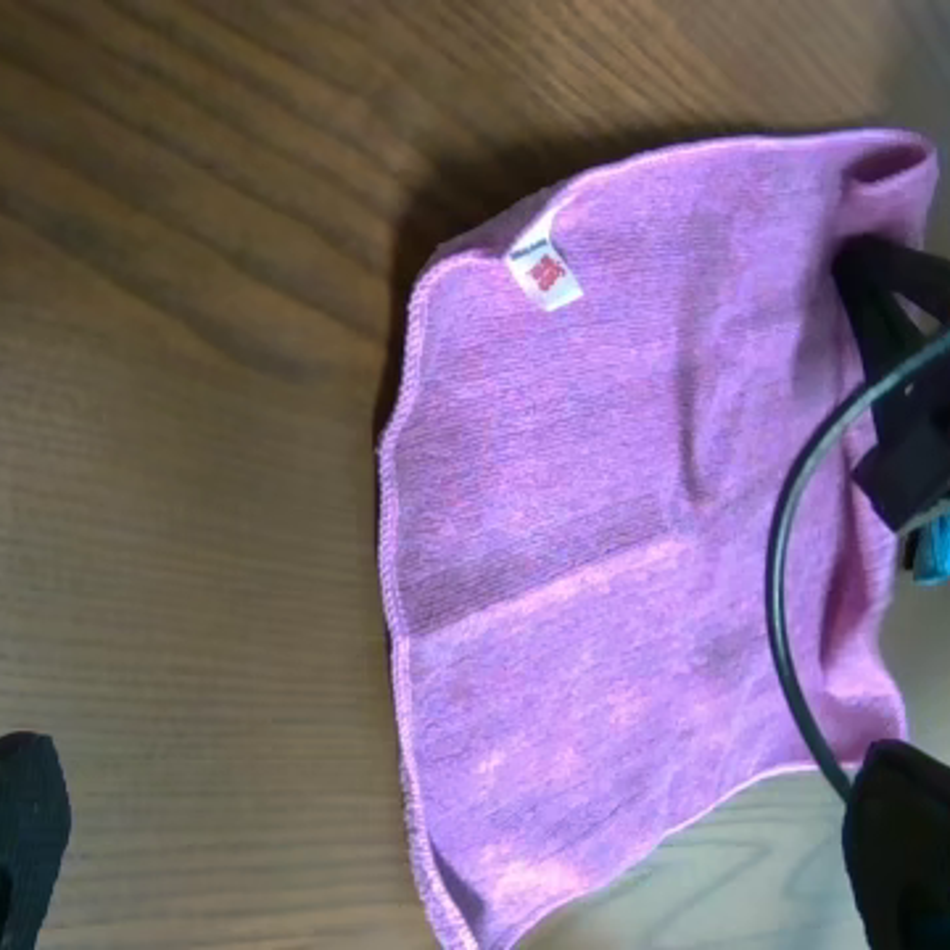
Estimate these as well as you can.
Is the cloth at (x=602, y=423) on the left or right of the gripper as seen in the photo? right
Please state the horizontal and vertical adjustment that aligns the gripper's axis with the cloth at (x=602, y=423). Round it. right by 0.05 m, down by 0.04 m
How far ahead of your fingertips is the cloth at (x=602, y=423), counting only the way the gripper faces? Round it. roughly 0.20 m
